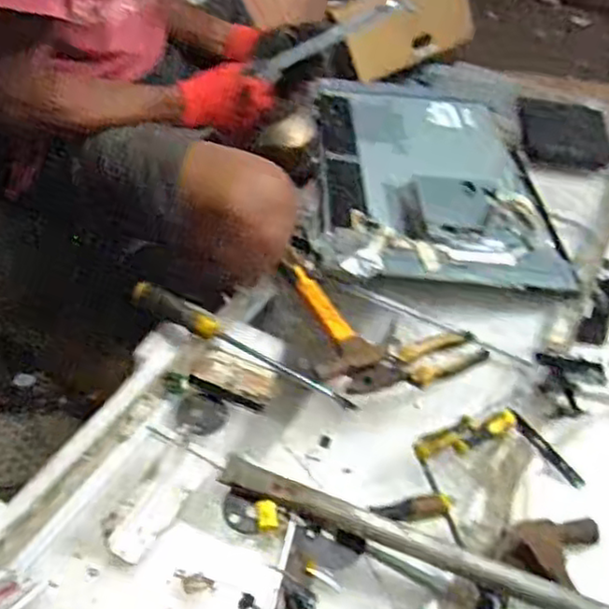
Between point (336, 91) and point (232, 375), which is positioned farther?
point (336, 91)

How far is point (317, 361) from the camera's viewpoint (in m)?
0.805

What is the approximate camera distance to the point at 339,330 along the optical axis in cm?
83.1

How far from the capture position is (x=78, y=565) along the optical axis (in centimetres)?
58.6

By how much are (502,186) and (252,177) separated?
452 mm

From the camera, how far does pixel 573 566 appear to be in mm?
672

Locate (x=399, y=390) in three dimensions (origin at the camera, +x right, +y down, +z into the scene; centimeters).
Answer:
(10.6, 10.2, 78.8)

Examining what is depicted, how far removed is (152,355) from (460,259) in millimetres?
437

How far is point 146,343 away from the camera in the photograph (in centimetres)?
81.9

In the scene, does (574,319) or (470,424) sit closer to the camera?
(470,424)

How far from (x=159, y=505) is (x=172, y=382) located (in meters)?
0.156

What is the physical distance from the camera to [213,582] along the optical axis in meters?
0.598

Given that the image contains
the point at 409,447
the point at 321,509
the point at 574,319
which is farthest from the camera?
the point at 574,319

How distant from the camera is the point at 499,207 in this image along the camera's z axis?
104.5 centimetres

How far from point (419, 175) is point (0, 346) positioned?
2.419ft

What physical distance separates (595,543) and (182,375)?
0.458 metres

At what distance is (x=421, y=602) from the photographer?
617 millimetres

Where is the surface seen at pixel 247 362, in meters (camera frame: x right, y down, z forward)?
(-0.067, 0.070, 0.781)

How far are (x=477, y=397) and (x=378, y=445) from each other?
139 millimetres

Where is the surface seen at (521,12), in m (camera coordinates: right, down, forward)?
(0.719, -0.974, 2.438)

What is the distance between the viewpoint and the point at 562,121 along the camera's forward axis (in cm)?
130.7

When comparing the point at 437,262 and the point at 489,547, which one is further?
the point at 437,262

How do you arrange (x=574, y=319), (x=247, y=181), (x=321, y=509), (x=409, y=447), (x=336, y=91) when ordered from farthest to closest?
(x=336, y=91) > (x=574, y=319) > (x=247, y=181) > (x=409, y=447) > (x=321, y=509)
